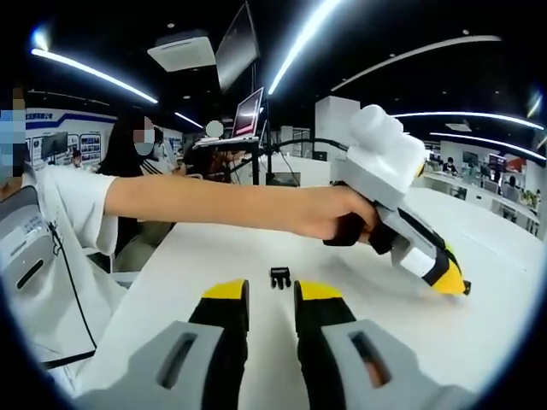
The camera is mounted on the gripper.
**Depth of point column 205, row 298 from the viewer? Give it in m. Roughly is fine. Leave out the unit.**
0.08

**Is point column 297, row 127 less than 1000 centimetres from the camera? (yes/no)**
yes

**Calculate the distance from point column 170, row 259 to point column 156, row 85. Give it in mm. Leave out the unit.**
4677

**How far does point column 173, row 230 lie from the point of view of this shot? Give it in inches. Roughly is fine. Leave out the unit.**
11

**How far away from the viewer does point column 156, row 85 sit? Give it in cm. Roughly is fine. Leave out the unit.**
287

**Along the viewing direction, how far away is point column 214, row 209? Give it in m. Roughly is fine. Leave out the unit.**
0.19

